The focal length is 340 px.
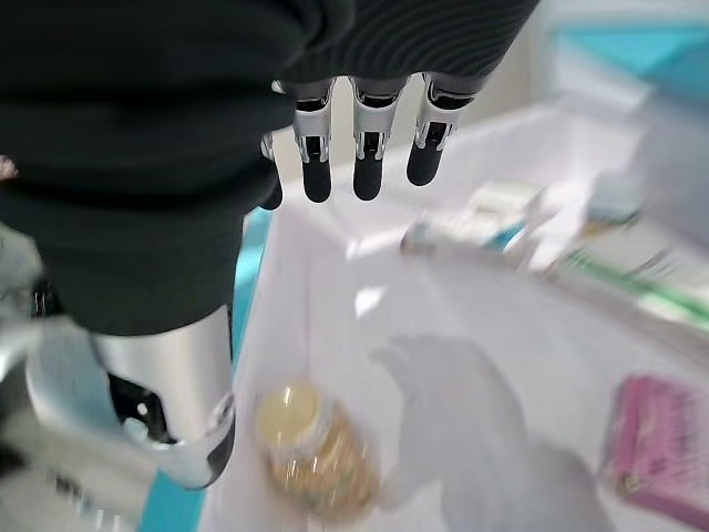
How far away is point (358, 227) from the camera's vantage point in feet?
1.45

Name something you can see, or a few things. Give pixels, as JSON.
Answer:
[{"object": "pink packet", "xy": [664, 454]}]
